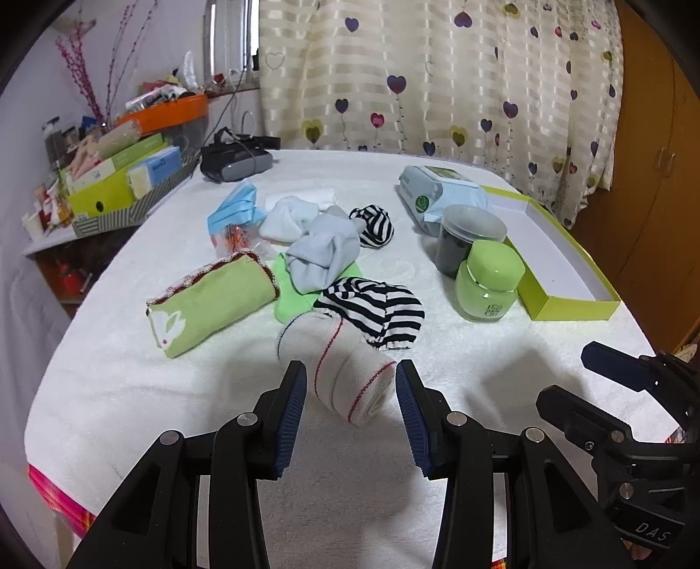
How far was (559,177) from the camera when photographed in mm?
769

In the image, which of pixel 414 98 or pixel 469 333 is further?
pixel 414 98

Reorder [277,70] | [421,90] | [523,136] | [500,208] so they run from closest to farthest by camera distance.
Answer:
[500,208], [277,70], [421,90], [523,136]

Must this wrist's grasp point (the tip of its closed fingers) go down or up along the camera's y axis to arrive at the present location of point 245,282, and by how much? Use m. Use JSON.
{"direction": "up", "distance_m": 0.047}

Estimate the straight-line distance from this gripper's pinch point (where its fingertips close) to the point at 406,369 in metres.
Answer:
0.033

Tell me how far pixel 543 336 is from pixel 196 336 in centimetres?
30.6

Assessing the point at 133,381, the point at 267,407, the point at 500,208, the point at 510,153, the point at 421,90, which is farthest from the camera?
the point at 510,153

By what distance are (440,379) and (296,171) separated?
461mm

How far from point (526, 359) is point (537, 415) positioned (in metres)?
0.054

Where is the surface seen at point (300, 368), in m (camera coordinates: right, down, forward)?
(-0.021, 0.031, 0.113)

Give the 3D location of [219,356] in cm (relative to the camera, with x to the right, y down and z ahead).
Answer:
(-9.9, 4.5, 18.6)

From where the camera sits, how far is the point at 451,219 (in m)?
0.241

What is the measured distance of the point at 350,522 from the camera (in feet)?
0.365

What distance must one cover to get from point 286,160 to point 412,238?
1.268 ft

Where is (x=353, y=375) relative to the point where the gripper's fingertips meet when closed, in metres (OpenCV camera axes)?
(0.002, 0.006, 0.006)

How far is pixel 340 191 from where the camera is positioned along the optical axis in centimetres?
40.7

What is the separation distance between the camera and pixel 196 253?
0.280 meters

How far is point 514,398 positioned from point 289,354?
0.167 metres

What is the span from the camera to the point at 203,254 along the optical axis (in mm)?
278

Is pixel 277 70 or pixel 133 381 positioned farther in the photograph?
pixel 277 70

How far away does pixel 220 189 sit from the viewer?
16.64 inches

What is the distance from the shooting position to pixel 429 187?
0.306 m

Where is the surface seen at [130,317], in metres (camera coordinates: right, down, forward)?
(-0.220, 0.020, 0.204)

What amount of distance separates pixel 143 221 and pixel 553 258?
2.307 feet

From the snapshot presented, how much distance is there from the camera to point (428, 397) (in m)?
0.088

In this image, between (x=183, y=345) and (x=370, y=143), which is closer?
(x=183, y=345)

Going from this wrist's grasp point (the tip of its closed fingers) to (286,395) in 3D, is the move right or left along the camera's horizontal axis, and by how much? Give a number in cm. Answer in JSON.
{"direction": "left", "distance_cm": 2.2}
